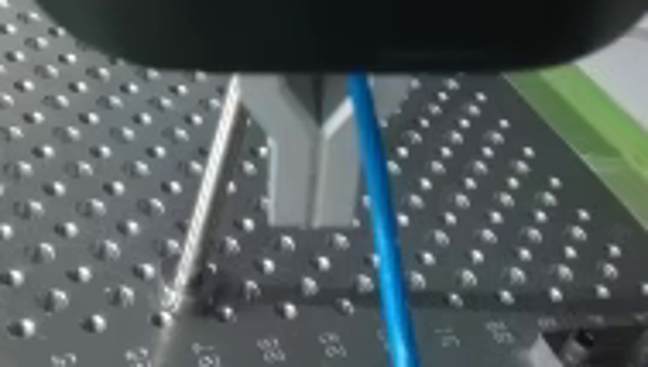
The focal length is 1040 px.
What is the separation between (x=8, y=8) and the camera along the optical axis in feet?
1.348

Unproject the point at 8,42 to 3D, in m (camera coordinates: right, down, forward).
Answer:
(-0.121, -0.054, 0.390)

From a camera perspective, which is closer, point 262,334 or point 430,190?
point 262,334

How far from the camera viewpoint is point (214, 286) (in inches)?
12.40

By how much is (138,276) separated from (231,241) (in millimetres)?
36

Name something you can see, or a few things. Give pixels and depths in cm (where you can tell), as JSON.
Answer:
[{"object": "thin upright post", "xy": [204, 214], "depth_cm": 28.8}, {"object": "blue cable", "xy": [396, 306]}]

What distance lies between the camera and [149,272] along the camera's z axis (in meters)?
0.313

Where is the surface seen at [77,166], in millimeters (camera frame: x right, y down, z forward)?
(-83, -6, 344)

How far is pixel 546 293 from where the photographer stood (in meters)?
0.364

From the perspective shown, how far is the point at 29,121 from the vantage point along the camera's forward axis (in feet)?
1.168

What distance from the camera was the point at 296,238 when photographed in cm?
34.5

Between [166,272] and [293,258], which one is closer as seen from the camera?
[166,272]

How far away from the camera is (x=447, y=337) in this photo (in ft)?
1.074

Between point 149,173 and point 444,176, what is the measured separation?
0.382 feet

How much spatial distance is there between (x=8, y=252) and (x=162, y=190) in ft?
0.203

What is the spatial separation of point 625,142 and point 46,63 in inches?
9.85

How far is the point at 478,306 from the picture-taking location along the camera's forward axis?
344 millimetres
